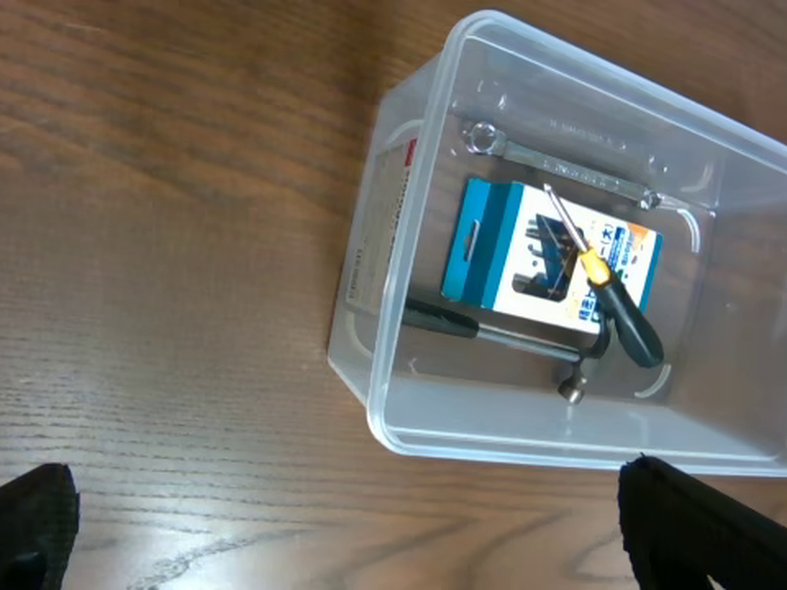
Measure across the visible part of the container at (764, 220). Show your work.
True size ≈ 18.5 cm
Opposite edges: (560, 464), (648, 81)
Apparent size = sqrt((648 - 560)^2 + (464 - 81)^2) = 393 px
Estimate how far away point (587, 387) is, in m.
0.38
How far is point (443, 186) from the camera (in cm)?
32.3
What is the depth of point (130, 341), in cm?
26.8
